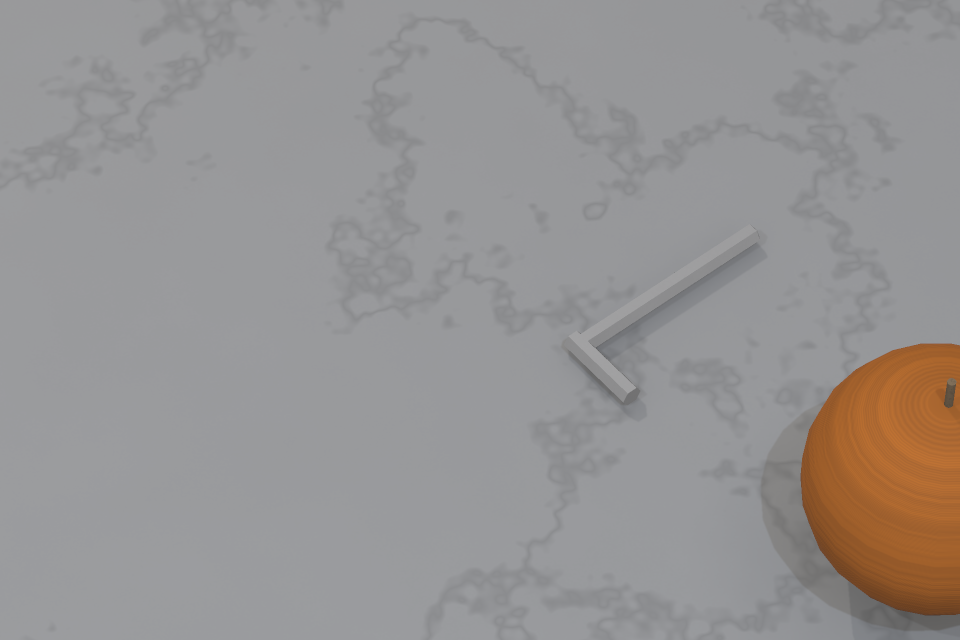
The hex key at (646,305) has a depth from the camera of 1.196 meters.
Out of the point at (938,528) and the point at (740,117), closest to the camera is the point at (938,528).
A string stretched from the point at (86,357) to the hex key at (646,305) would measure 0.169 meters.
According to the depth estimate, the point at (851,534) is 1.095 meters from the camera.
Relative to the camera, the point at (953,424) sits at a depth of 1.087 meters.
